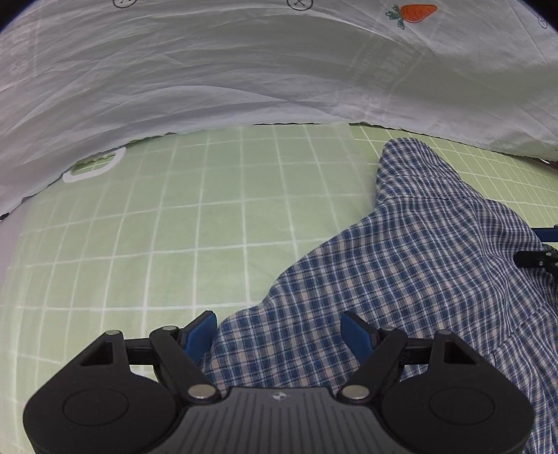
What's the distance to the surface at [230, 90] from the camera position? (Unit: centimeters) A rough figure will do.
27 cm.
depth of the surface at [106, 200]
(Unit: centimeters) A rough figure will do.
22 cm.
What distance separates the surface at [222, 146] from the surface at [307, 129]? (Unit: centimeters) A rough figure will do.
10 cm.
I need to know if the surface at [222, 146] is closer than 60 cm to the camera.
Yep.
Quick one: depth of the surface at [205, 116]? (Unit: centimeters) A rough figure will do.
28 cm.
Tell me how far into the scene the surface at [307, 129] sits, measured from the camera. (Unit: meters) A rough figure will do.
0.29 m.
